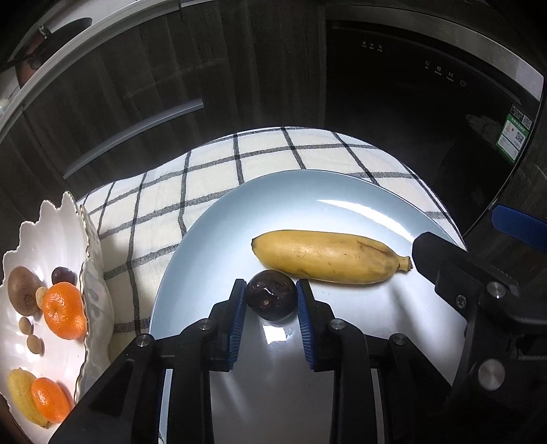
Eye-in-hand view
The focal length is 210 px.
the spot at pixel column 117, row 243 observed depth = 17.3 cm
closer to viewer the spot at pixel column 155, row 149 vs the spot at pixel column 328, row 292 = the spot at pixel column 328, row 292
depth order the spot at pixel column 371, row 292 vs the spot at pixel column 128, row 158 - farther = the spot at pixel column 128, row 158
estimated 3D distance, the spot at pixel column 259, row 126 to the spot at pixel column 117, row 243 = 63.7 cm
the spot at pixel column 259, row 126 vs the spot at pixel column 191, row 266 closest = the spot at pixel column 191, row 266
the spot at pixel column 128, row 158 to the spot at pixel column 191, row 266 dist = 66.9 cm
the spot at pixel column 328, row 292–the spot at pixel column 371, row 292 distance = 2.9 cm
